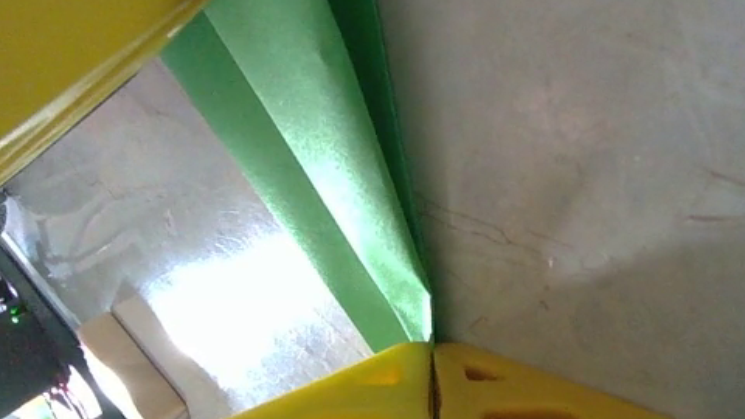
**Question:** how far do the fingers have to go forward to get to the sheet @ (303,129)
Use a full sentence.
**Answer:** The gripper's remaining advance to be level with the sheet @ (303,129) is 0.6cm.

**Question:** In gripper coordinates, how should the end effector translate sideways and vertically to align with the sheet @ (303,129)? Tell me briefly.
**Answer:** Go 1.8cm to the left and 3.9cm up.

